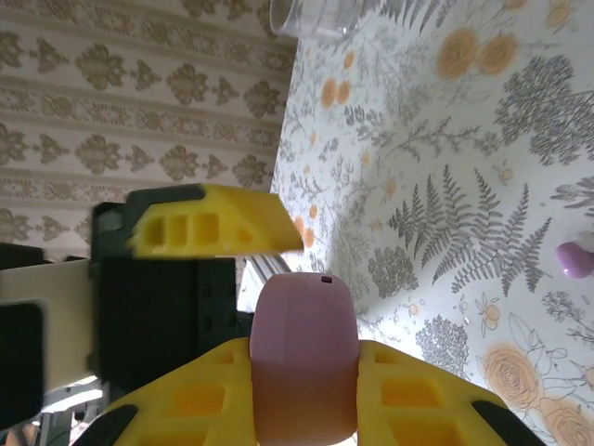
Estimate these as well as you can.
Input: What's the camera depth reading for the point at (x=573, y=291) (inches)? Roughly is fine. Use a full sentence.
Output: The point at (x=573, y=291) sits 8in from the camera.
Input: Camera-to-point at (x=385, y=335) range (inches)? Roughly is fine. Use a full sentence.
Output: The estimated depth of the point at (x=385, y=335) from the camera is 14in.
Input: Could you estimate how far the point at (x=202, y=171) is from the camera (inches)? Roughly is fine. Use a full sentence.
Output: By my estimate, the point at (x=202, y=171) is 27in from the camera.
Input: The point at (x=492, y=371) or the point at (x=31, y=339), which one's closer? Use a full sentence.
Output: Weighing the point at (x=31, y=339) against the point at (x=492, y=371) for camera distance, the nearer is the point at (x=31, y=339).
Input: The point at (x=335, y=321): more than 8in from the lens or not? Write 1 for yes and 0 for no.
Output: 0
